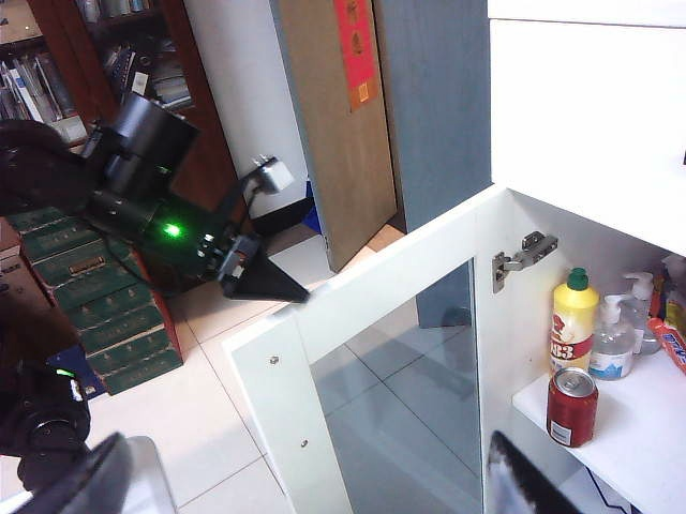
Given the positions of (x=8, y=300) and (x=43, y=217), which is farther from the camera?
(x=8, y=300)

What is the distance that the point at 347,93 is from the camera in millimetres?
1881

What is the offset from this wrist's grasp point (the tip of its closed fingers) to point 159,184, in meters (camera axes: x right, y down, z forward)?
(-0.145, -0.094, 0.300)

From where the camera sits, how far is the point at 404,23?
3.819ft

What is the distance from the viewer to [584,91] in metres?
0.439

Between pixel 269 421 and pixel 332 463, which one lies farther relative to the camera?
pixel 332 463

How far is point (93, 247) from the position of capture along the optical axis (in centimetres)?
150.3

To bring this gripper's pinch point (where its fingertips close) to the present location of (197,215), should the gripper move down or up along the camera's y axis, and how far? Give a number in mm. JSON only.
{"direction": "up", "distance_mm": 70}

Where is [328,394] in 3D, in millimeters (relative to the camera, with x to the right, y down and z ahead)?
(-23, 158, 551)

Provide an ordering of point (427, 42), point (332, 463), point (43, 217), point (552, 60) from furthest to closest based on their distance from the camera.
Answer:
point (43, 217), point (427, 42), point (332, 463), point (552, 60)

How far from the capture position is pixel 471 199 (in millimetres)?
588

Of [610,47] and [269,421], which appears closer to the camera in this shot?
[610,47]

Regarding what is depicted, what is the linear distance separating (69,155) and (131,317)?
4.667 feet

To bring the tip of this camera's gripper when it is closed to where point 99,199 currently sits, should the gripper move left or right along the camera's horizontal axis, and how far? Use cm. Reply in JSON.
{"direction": "left", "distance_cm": 18.2}

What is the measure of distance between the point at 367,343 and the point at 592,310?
1.226 ft

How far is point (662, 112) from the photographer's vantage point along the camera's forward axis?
1.266 ft

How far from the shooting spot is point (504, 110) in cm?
53.8

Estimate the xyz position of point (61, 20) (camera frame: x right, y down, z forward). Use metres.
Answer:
(-0.925, -0.755, 1.567)

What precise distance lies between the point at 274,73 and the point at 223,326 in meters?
1.078

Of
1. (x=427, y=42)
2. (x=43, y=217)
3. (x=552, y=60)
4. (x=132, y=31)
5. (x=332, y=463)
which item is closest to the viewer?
(x=552, y=60)

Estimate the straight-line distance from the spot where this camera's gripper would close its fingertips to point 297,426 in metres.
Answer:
0.451

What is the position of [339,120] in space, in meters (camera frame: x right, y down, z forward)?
(-0.038, -0.522, 1.885)

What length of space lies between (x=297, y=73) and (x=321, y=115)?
188 mm

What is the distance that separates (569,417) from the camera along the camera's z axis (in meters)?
0.698

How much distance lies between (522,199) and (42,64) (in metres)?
1.667

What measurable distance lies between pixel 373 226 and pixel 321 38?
866mm

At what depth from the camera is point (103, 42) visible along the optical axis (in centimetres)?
165.9
